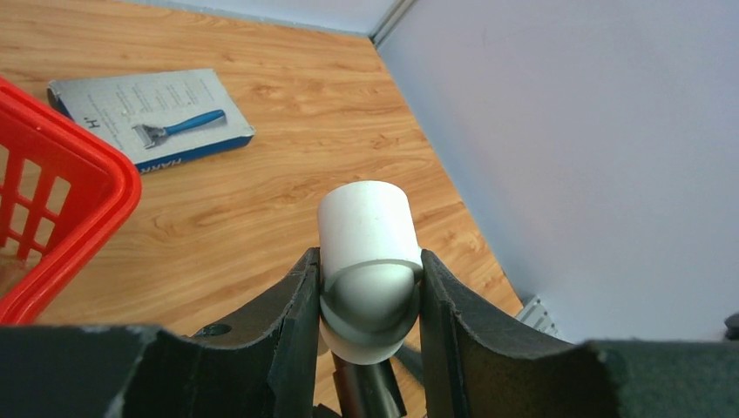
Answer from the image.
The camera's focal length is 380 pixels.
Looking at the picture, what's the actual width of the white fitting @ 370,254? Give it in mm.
roughly 32 millimeters
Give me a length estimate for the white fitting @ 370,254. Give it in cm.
roughly 6.3 centimeters
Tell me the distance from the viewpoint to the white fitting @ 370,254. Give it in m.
roughly 0.113 meters
